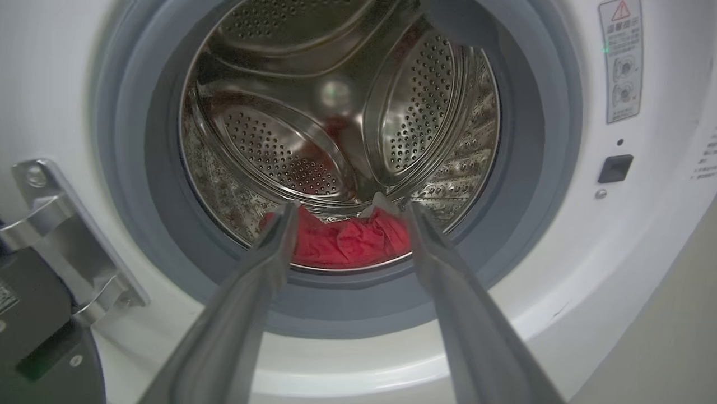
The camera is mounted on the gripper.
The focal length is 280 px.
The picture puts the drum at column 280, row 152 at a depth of 595 millimeters.
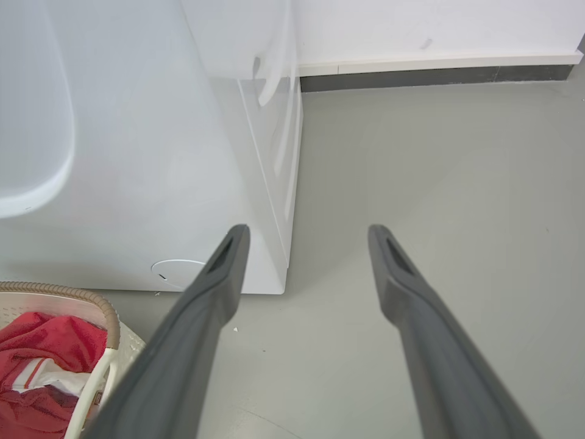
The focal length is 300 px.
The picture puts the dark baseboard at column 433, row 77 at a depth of 747 millimeters.
